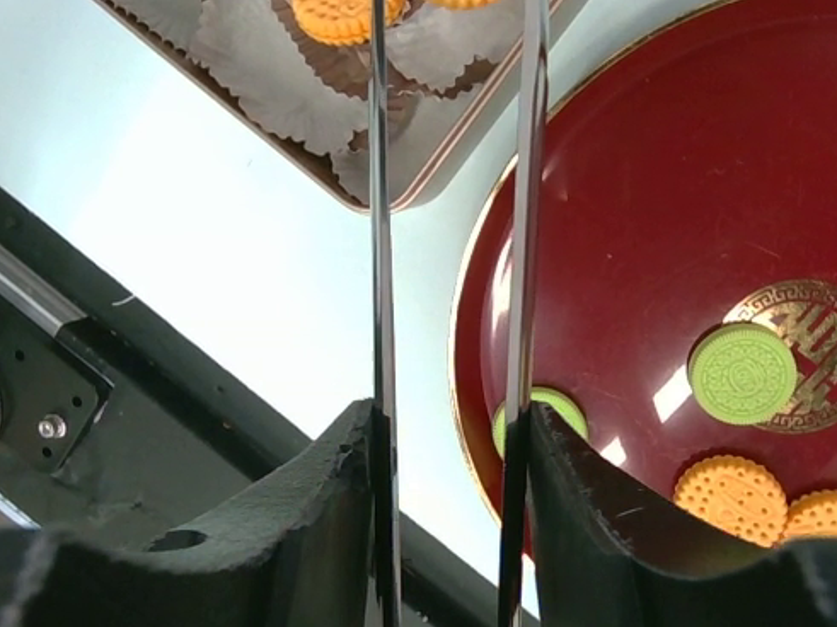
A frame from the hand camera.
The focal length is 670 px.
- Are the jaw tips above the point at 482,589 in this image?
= yes
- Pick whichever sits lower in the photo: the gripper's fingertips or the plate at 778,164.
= the gripper's fingertips
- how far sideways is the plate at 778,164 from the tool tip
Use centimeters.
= right 13.4
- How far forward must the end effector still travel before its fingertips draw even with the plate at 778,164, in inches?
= 5.8
